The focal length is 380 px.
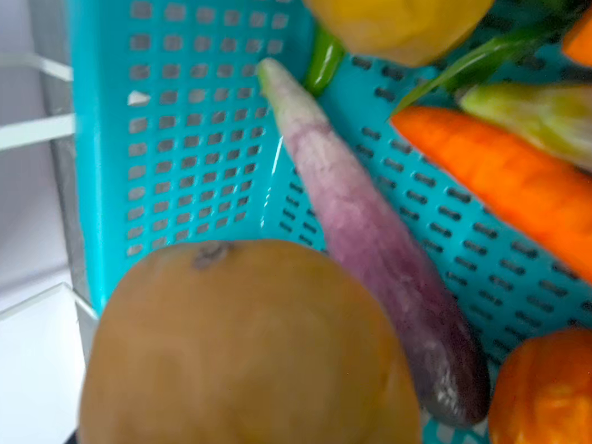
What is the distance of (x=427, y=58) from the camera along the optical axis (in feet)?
0.43

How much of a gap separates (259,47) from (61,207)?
0.36m

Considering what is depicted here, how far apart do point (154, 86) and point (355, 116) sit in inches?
3.77

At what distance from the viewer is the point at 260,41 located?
16.7 centimetres

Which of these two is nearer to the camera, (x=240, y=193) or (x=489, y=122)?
(x=489, y=122)

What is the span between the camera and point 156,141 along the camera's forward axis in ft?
0.51

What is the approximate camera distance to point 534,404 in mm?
139

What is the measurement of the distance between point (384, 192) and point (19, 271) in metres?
0.46

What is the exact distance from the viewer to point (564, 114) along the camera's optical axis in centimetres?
12.6

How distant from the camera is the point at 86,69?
0.12 meters

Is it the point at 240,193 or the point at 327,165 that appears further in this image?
the point at 240,193

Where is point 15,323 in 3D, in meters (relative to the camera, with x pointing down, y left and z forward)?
(0.128, 0.374, 0.458)

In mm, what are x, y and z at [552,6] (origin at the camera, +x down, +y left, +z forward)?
(-57, -71, 114)

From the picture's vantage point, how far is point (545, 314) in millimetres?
176

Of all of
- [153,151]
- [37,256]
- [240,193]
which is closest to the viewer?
[153,151]

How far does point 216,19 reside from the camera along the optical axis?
0.480ft

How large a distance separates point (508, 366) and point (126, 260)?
0.17 meters
